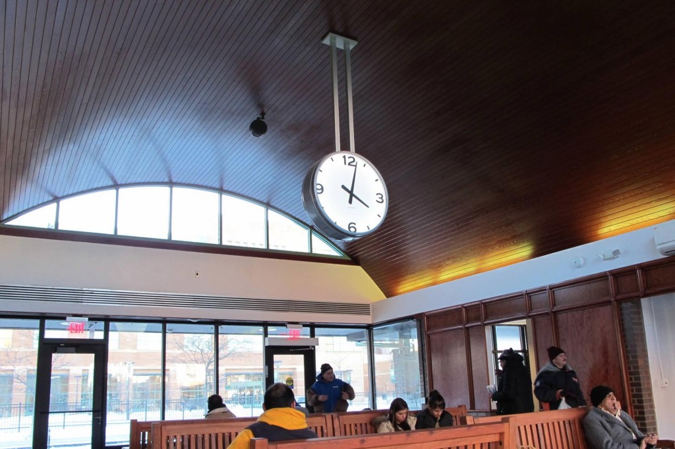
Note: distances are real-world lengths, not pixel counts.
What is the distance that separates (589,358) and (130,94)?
6.20 meters

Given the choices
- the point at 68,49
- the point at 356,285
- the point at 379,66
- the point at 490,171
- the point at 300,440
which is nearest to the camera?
the point at 300,440

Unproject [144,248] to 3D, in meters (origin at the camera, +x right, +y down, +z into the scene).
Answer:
(-3.21, 0.41, 10.12)

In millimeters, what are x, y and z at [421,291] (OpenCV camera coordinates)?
(1462, 1158, 10570)

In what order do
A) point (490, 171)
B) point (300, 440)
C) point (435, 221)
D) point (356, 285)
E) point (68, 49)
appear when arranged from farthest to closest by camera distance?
point (356, 285) → point (435, 221) → point (490, 171) → point (68, 49) → point (300, 440)

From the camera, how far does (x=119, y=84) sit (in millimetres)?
6180

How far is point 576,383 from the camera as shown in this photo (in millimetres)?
5684

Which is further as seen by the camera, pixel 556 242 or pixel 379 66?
pixel 556 242

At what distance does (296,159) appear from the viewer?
29.1 ft

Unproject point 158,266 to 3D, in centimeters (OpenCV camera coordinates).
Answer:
(-297, 70, 1008)

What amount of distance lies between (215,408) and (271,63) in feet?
11.6

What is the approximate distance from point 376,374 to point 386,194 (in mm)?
7534

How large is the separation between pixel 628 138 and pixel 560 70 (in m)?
1.10

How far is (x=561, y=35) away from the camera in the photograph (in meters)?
5.51

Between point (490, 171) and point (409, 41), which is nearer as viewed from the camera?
point (409, 41)

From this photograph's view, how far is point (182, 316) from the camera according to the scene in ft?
32.7

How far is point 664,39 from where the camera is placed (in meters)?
5.26

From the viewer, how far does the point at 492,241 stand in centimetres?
881

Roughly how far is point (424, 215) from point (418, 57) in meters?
3.33

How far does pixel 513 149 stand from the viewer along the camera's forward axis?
7.16 m

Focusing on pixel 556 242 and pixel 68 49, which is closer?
pixel 68 49

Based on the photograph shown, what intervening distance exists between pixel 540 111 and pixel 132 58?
4189 mm

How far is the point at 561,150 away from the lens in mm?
6848
